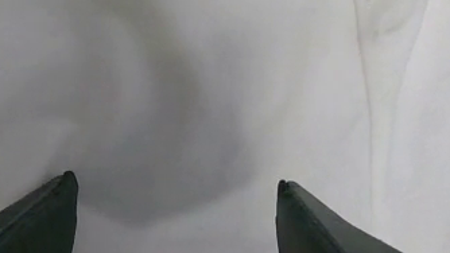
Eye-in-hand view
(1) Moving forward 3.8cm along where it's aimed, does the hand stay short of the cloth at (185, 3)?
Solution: yes
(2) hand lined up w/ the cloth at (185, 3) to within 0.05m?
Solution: yes
